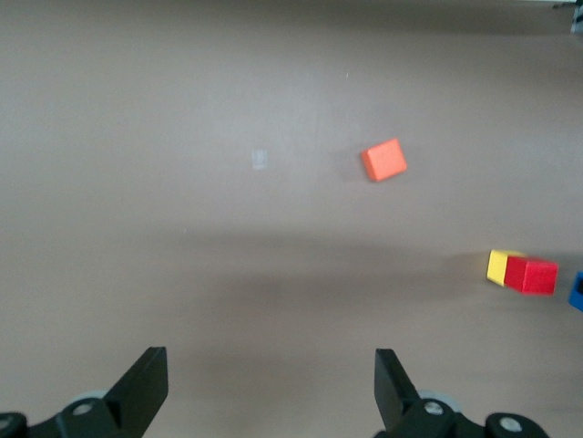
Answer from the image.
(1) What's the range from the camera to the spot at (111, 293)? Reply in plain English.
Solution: The camera is 592 millimeters from the spot at (111, 293).
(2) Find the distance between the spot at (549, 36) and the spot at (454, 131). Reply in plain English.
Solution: Around 207 millimeters, point to point.
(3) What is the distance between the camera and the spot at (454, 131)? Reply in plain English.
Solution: 574 millimeters, roughly.
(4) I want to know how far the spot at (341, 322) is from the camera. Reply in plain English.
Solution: About 612 millimeters from the camera.
